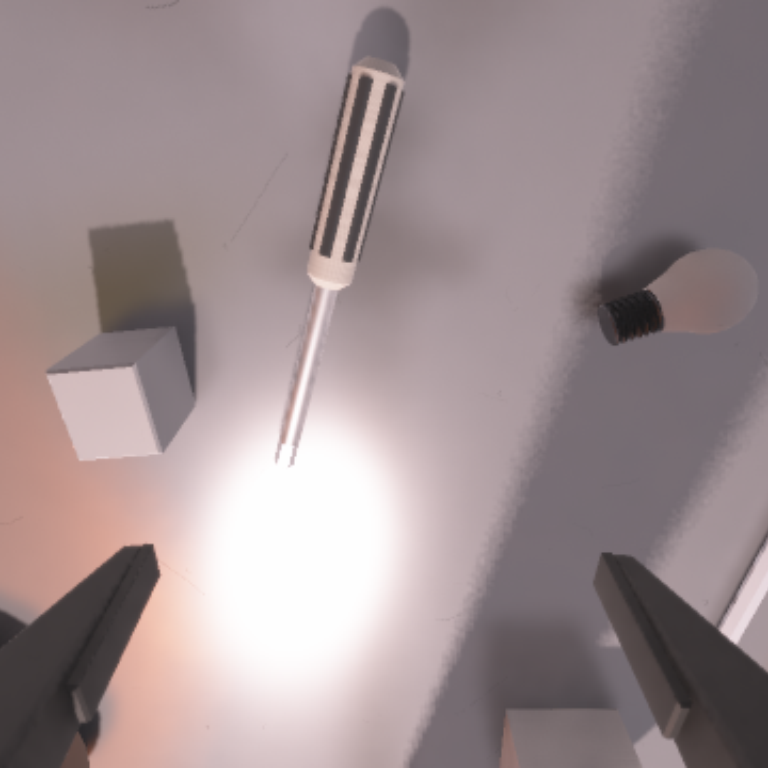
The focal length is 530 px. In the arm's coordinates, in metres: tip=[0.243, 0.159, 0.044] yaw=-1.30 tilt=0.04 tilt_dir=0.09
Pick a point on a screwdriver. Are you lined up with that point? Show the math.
Screwdriver: at (342, 220)
Going straight down, the gripper lands at: (374, 342)
Error right in the image: about -0.009 m
Error up in the image: about 0.042 m
Image right, in the arm's axes = (cos(yaw), sin(yaw)) = (cos(-1.30), sin(-1.30)) = (0.267, -0.964)
Image up, in the arm's axes = (-sin(yaw), cos(yaw)) = (0.964, 0.267)
Move = error right * image right + error up * image up = -0.009 * (0.267, -0.964) + 0.042 * (0.964, 0.267) = (0.038, 0.020) m
Target = tip + move = (0.243, 0.159) + (0.038, 0.020) = (0.281, 0.179) m
Length of the move = sqrt(0.038^2 + 0.020^2) = 0.043 m
Lined up (within 0.02 m)? 0.043 >= 0.02, so no
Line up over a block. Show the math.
Block: at (124, 393)
Going straight down, the gripper lands at: (374, 342)
Error right in the image: about -0.072 m
Error up in the image: about -0.004 m
Image right, in the arm's axes = (cos(yaw), sin(yaw)) = (cos(-1.30), sin(-1.30)) = (0.267, -0.964)
Image up, in the arm's axes = (-sin(yaw), cos(yaw)) = (0.964, 0.267)
Move = error right * image right + error up * image up = -0.072 * (0.267, -0.964) + (-0.004) * (0.964, 0.267) = (-0.023, 0.068) m
Target = tip + move = (0.243, 0.159) + (-0.023, 0.068) = (0.220, 0.227) m
Length of the move = sqrt((-0.023)^2 + 0.068^2) = 0.072 m
Lined up before moving (within 0.02 m)? 0.072 >= 0.02, so no
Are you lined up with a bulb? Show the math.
Bulb: at (685, 299)
Going straight down, the gripper lands at: (374, 342)
Error right in the image: about 0.089 m
Error up in the image: about 0.021 m
Image right, in the arm's axes = (cos(yaw), sin(yaw)) = (cos(-1.30), sin(-1.30)) = (0.267, -0.964)
Image up, in the arm's axes = (-sin(yaw), cos(yaw)) = (0.964, 0.267)
Move = error right * image right + error up * image up = 0.089 * (0.267, -0.964) + 0.021 * (0.964, 0.267) = (0.044, -0.080) m
Target = tip + move = (0.243, 0.159) + (0.044, -0.080) = (0.287, 0.079) m
Length of the move = sqrt(0.044^2 + (-0.080)^2) = 0.091 m
Lined up (within 0.02 m)? 0.091 >= 0.02, so no
